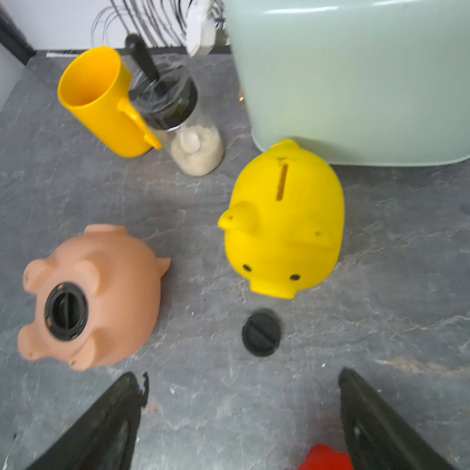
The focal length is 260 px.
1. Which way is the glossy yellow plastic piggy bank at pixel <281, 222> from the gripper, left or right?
Right
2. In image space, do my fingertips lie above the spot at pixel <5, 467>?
Yes
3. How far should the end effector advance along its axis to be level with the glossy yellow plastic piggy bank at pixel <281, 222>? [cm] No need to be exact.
10 cm
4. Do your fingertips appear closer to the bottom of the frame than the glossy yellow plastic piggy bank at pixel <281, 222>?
Yes
